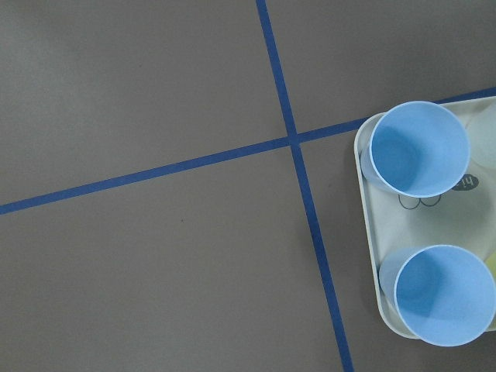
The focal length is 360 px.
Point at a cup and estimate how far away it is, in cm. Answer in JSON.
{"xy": [415, 156], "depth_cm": 35.3}
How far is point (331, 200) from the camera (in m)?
0.367
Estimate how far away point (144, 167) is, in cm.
38.2
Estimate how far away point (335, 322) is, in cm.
35.8
